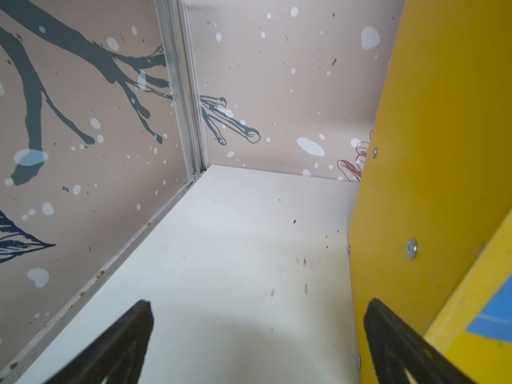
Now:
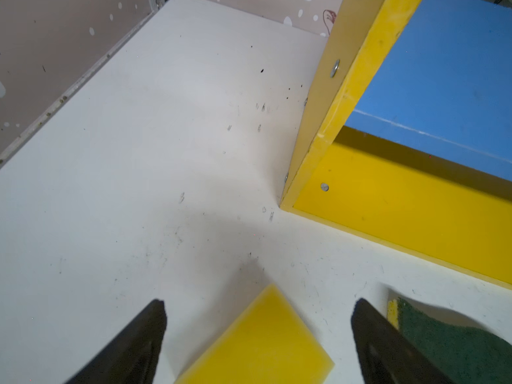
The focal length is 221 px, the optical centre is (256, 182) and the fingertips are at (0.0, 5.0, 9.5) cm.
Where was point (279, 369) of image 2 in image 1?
out of view
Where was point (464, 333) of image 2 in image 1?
out of view
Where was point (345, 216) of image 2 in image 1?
out of view
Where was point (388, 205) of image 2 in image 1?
out of view
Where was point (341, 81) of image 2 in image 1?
[452, 285]
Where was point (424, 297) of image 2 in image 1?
out of view
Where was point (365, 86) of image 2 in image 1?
[491, 294]
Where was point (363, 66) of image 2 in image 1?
[486, 275]
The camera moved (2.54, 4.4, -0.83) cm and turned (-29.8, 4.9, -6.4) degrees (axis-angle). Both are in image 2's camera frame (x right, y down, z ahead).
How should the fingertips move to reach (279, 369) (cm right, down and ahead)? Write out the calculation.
Match in image 1: out of view, so can't triangulate
Depth ≈ 16.7 cm
Right of the camera ≈ 1.8 cm
Down from the camera ≈ 13.2 cm
Offset = (right, down, depth) - fingertips = (1.8, 13.2, 16.7) - (0.0, 5.0, 9.5) = (1.8, 8.2, 7.2) cm
If I closed now, would that point be between the fingertips? no
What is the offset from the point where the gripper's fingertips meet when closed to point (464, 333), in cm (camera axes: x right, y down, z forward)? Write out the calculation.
Match in image 1: out of view, so can't triangulate
Depth ≈ 19.2 cm
Right of the camera ≈ 18.2 cm
Down from the camera ≈ 12.3 cm
Offset = (right, down, depth) - fingertips = (18.2, 12.3, 19.2) - (0.0, 5.0, 9.5) = (18.2, 7.3, 9.7) cm
If I closed now, would that point be between the fingertips? no
